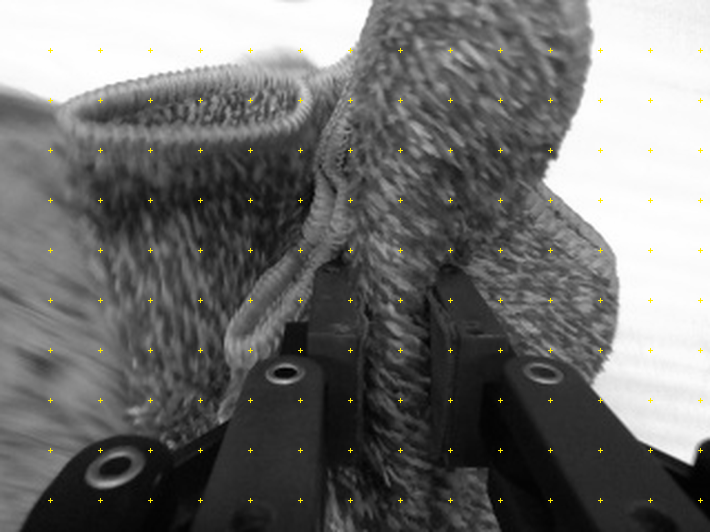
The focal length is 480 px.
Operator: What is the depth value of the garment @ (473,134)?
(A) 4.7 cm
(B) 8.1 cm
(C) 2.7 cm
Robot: B
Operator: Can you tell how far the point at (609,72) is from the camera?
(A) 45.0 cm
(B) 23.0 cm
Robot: B
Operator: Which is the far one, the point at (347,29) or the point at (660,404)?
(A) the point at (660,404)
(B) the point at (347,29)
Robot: B
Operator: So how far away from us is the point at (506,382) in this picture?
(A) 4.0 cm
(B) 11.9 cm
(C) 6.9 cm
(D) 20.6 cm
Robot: C
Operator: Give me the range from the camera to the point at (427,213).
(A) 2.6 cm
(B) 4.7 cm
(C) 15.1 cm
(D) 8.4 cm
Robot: D
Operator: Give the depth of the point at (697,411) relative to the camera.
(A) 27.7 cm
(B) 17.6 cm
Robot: B
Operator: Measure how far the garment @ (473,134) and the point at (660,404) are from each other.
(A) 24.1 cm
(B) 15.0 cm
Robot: B
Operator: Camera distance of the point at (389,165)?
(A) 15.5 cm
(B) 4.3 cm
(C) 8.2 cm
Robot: C
